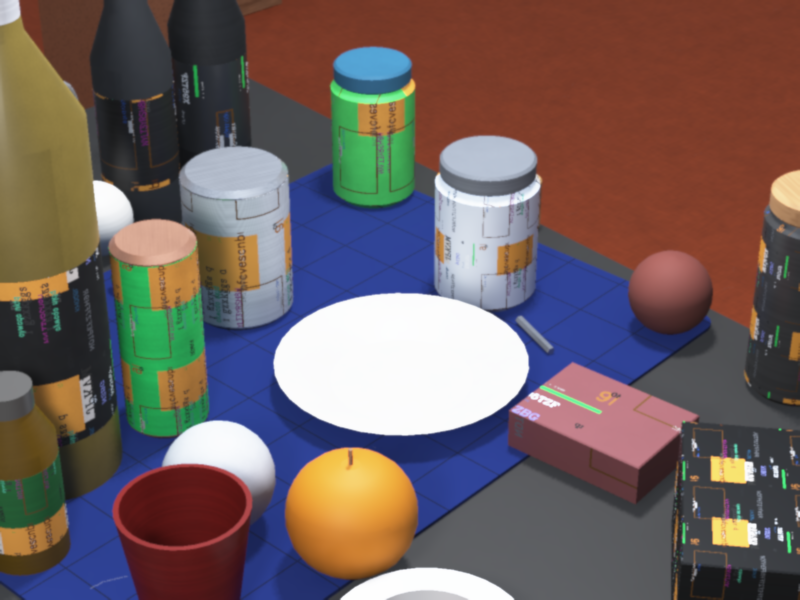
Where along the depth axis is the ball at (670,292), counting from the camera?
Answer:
approximately 1.15 m
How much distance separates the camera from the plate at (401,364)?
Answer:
approximately 1.15 m
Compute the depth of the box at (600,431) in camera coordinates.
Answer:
approximately 1.05 m
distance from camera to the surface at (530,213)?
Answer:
approximately 1.18 m
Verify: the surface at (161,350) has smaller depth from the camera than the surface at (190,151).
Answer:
yes
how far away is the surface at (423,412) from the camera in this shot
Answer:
approximately 1.10 m
